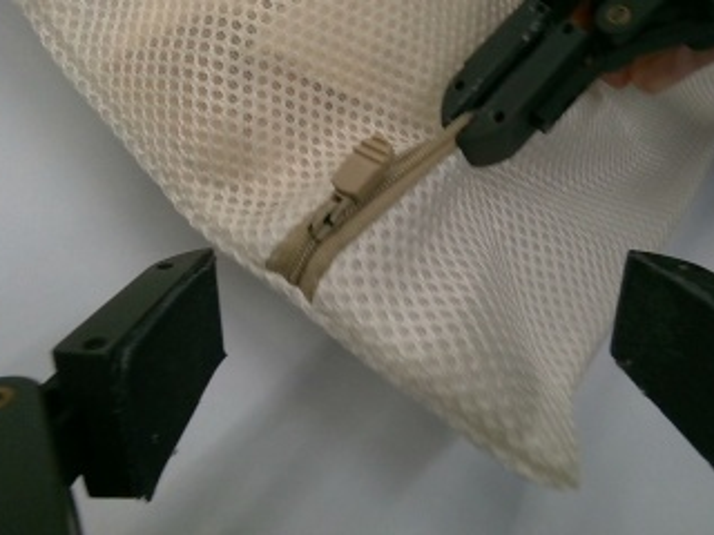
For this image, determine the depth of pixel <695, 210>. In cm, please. 21.0
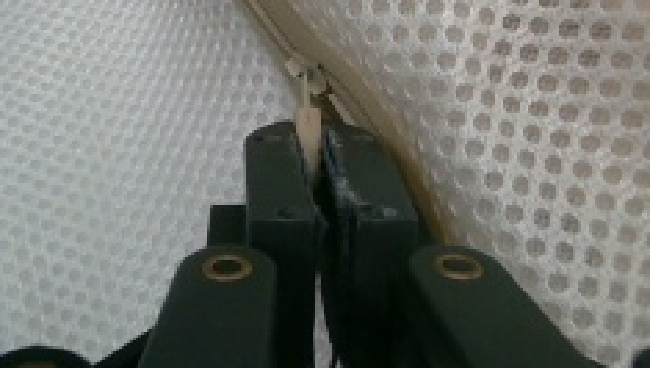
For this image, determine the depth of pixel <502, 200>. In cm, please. 8.9
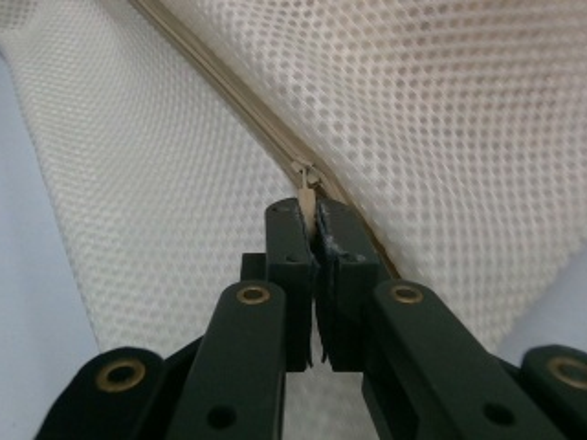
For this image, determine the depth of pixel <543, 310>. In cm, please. 10.4
